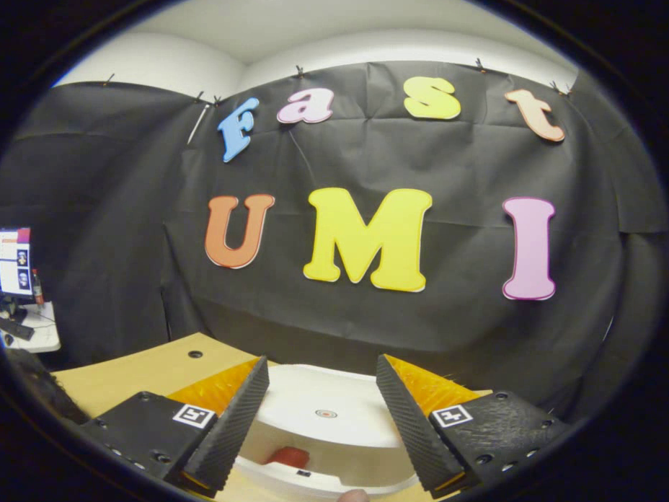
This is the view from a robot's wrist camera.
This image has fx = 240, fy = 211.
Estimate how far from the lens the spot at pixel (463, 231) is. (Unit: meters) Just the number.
0.530

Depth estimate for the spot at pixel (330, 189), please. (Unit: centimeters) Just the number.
67.1

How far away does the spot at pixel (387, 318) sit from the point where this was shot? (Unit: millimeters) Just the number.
598

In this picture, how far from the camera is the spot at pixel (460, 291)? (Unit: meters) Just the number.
0.520

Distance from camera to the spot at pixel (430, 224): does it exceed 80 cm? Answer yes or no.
No

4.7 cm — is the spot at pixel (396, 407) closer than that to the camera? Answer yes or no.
No

